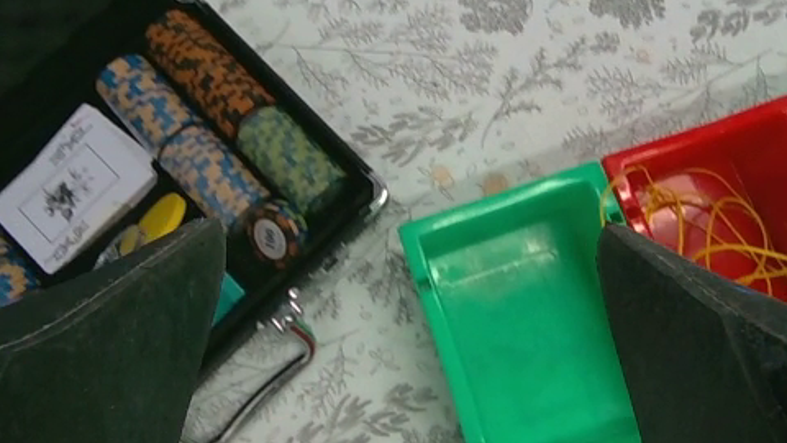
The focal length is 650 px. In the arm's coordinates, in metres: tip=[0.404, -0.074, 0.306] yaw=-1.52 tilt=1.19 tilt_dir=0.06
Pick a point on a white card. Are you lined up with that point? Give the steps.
White card: at (92, 174)
Where the gripper would land, going straight down: (420, 311)
Gap right in the image ≈ -0.216 m
Gap up in the image ≈ 0.089 m
Image right, in the arm's axes = (cos(yaw), sin(yaw)) = (cos(-1.52), sin(-1.52)) = (0.051, -0.999)
Image up, in the arm's axes = (-sin(yaw), cos(yaw)) = (0.999, 0.051)
Move = gap right · image right + gap up · image up = -0.216 · (0.051, -0.999) + 0.089 · (0.999, 0.051) = (0.078, 0.220) m
Target = tip + move = (0.404, -0.074) + (0.078, 0.220) = (0.482, 0.146) m
Distance to move = √(0.078² + 0.220²) = 0.233 m
Lined up (within 0.02 m)? 0.233 ≥ 0.02, so no
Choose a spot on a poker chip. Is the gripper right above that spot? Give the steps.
Poker chip: at (191, 56)
Where the gripper would land, going straight down: (420, 311)
Gap right in the image ≈ -0.151 m
Gap up in the image ≈ 0.163 m
Image right, in the arm's axes = (cos(yaw), sin(yaw)) = (cos(-1.52), sin(-1.52)) = (0.051, -0.999)
Image up, in the arm's axes = (-sin(yaw), cos(yaw)) = (0.999, 0.051)
Move = gap right · image right + gap up · image up = -0.151 · (0.051, -0.999) + 0.163 · (0.999, 0.051) = (0.155, 0.159) m
Target = tip + move = (0.404, -0.074) + (0.155, 0.159) = (0.559, 0.085) m
Distance to move = √(0.155² + 0.159²) = 0.222 m
Lined up (within 0.02 m)? 0.222 ≥ 0.02, so no
